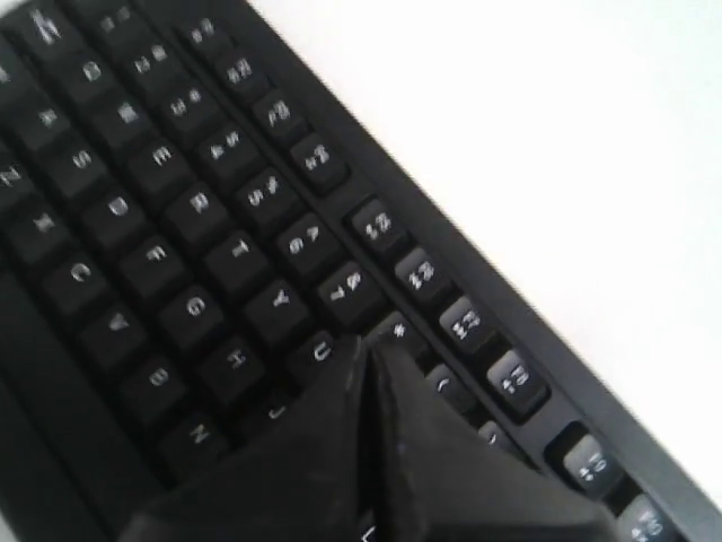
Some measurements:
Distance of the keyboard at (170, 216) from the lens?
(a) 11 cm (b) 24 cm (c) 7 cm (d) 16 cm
(d) 16 cm
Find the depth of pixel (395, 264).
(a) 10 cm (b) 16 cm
(b) 16 cm
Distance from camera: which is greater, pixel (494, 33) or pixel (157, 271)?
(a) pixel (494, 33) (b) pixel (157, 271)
(a) pixel (494, 33)
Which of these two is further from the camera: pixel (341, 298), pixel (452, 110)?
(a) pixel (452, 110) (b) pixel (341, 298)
(a) pixel (452, 110)
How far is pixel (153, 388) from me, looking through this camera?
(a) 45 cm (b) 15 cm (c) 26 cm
(b) 15 cm
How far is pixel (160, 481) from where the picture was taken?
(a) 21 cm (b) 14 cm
(b) 14 cm
